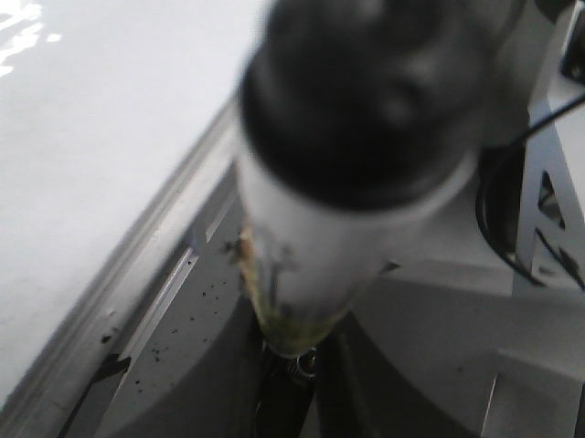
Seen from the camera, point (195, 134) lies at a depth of 7 inches.
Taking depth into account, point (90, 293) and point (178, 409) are 4 inches apart.
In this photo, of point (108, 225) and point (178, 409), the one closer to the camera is point (178, 409).
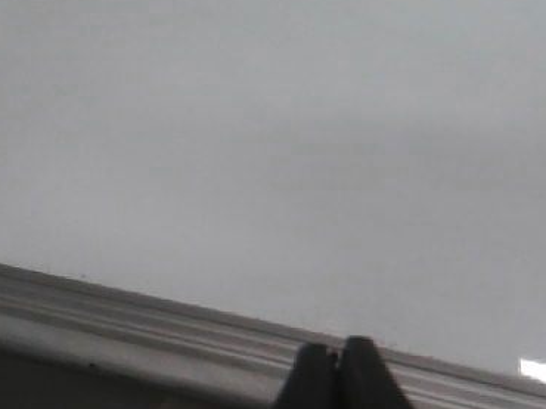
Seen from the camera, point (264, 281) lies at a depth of 7 inches.
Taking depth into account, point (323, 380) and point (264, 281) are 3 inches apart.
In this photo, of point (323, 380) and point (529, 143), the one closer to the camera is point (323, 380).
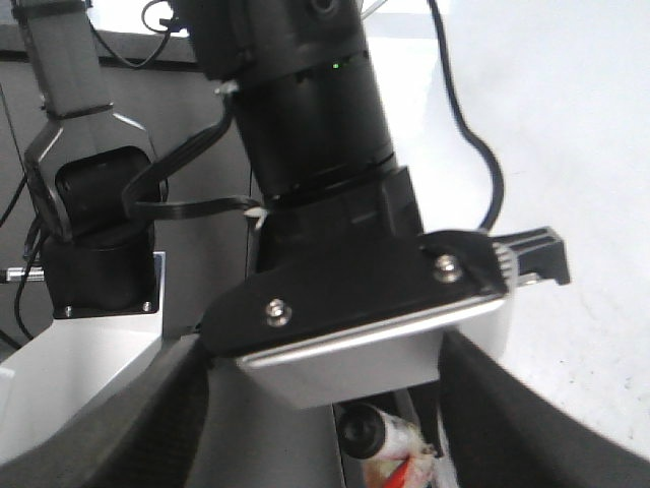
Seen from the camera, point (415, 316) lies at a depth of 5 inches.
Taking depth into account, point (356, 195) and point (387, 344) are 3 inches apart.
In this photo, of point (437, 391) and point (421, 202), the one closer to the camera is point (437, 391).
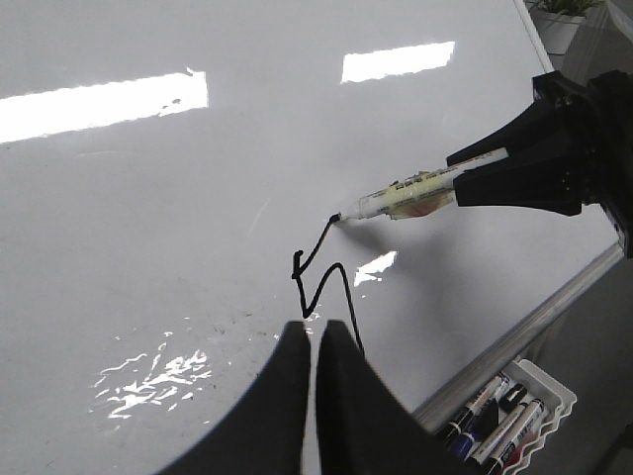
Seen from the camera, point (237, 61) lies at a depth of 13 inches.
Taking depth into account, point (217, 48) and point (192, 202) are 4 inches apart.
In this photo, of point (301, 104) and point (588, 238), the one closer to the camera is point (301, 104).
